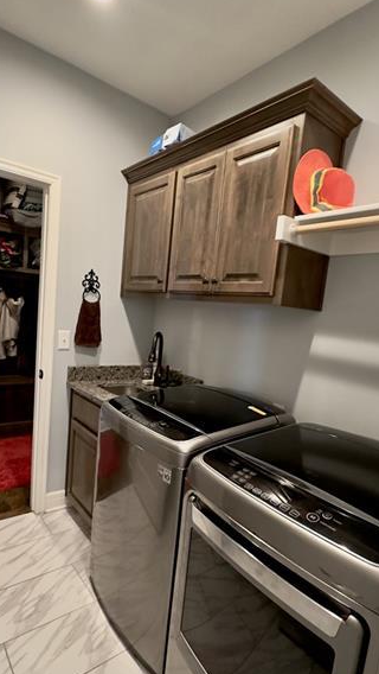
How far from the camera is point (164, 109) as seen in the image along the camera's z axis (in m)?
2.59

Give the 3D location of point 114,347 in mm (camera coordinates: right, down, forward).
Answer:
(-535, 83, 2551)

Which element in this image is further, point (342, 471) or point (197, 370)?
point (197, 370)

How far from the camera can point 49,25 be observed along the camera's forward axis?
6.25ft

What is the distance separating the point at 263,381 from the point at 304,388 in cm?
25

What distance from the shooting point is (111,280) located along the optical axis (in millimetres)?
2491

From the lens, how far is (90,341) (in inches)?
92.9

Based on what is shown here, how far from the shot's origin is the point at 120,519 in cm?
147

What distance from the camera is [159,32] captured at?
187cm

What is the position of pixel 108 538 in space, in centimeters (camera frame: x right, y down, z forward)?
(-37, 92, 156)

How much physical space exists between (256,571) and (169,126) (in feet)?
9.09

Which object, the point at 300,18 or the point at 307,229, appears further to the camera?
the point at 300,18

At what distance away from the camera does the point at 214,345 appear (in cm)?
223

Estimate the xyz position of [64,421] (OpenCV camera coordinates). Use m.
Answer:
(-0.83, 0.57, 2.34)

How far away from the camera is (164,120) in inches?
104

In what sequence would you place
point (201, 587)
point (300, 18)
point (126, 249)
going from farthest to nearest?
point (126, 249)
point (300, 18)
point (201, 587)

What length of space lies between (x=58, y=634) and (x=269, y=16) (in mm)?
2874

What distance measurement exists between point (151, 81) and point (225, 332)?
5.13ft

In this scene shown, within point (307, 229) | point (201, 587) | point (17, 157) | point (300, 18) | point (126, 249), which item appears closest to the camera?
point (201, 587)

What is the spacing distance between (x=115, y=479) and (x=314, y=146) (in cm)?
161

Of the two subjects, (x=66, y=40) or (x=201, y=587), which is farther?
(x=66, y=40)

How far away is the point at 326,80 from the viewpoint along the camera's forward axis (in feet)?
5.65

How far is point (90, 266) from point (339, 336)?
159cm
